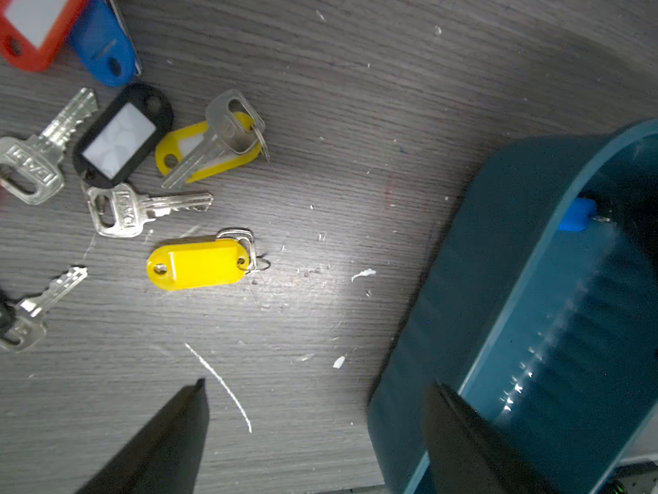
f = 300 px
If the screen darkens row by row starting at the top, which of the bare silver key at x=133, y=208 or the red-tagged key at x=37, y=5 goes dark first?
The red-tagged key
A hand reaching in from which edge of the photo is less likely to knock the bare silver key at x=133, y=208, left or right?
Right
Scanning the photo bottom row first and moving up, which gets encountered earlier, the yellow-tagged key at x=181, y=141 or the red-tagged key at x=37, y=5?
The yellow-tagged key
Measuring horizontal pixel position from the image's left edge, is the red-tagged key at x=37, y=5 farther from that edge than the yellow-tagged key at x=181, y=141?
No
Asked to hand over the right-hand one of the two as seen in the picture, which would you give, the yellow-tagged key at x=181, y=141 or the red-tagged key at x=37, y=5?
The yellow-tagged key
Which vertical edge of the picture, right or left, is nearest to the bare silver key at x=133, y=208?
Left
